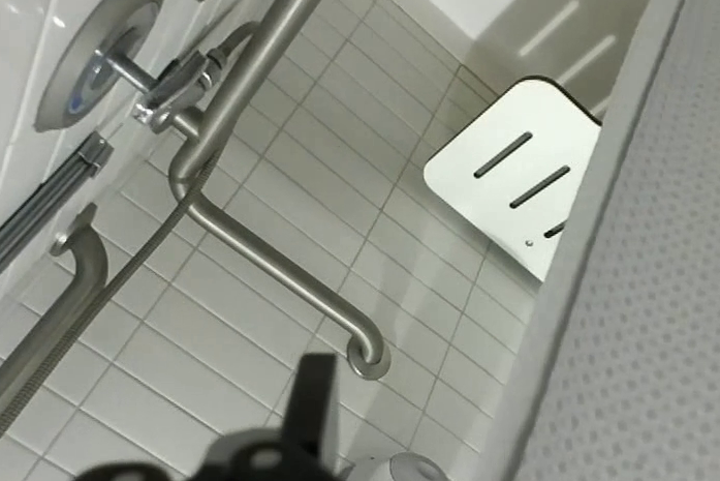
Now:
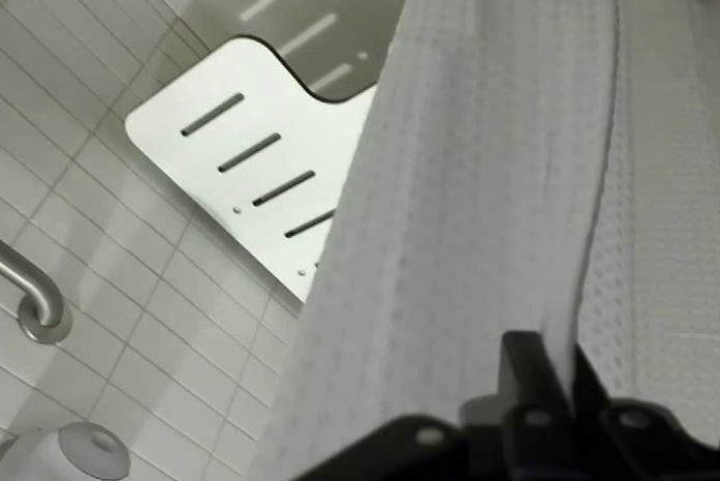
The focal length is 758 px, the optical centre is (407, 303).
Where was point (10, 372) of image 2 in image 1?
[344, 406]
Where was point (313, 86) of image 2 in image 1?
[594, 110]
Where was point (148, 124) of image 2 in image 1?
[443, 171]
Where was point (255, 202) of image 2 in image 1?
[546, 234]
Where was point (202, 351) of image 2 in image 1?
[504, 380]
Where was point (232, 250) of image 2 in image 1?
[526, 282]
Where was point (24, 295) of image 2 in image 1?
[350, 336]
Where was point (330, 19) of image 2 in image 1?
[608, 40]
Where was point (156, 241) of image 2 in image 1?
[456, 278]
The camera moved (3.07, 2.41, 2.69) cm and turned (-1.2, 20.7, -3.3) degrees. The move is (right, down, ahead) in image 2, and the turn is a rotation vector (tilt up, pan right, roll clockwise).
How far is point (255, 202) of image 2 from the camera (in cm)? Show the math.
In image 1: (546, 234)
Lens distortion: small
Without the rotation = (546, 234) rotated by (1.2, -20.7, 3.3) degrees = (274, 218)
Disparity in x = 274 − 255 = 19 px
Pixels from centre = 274 − 407 = -133 px
Depth = (focal length × move right − pixels from centre × move ahead) / disparity = (758 × 3.07 − (-133) × 2.69) / 19 = (2327.06 − (-357.77)) / 19 = 2684.83 / 19 = 141.3 cm
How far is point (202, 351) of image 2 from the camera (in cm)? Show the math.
In image 1: (504, 380)
Lens distortion: small
Without the rotation = (504, 380) rotated by (1.2, -20.7, 3.3) degrees = (222, 363)
Disparity in x = 222 − 202 = 20 px
Pixels from centre = 222 − 407 = -185 px
Depth = (focal length × move right − pixels from centre × move ahead) / disparity = (758 × 3.07 − (-185) × 2.69) / 20 = (2327.06 − (-497.65)) / 20 = 2824.71 / 20 = 141.2 cm
